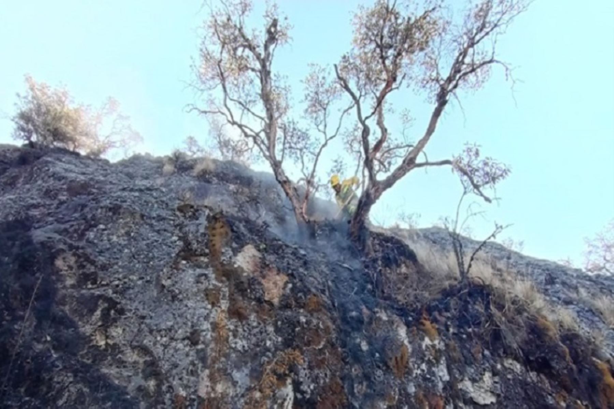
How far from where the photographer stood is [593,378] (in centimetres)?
555

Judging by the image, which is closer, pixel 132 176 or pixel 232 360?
pixel 232 360

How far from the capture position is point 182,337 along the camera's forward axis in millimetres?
4258

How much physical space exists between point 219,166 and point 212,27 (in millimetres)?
3525

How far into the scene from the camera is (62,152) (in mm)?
8016

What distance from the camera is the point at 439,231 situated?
41.1 feet

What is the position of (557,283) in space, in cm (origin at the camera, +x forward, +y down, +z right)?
(872, 165, 522)

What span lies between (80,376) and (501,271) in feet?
22.8

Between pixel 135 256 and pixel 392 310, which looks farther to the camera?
pixel 392 310

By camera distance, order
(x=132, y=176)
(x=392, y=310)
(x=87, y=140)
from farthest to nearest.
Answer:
(x=87, y=140), (x=132, y=176), (x=392, y=310)

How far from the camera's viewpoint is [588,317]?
7129mm

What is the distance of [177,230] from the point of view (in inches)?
214

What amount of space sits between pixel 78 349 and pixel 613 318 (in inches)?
323

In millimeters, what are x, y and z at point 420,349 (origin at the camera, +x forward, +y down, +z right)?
(5312, 1848, 1443)

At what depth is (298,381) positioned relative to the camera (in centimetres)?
432

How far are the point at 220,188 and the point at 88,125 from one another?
14.2ft

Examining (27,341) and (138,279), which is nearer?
(27,341)

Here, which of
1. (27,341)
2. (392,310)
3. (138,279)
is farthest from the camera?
(392,310)

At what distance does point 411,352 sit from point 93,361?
358 cm

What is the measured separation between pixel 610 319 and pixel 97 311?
802 centimetres

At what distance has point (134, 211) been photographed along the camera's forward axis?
5480 mm

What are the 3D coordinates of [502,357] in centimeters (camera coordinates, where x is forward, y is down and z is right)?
(556, 204, 259)

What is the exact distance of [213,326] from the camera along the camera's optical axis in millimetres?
4430
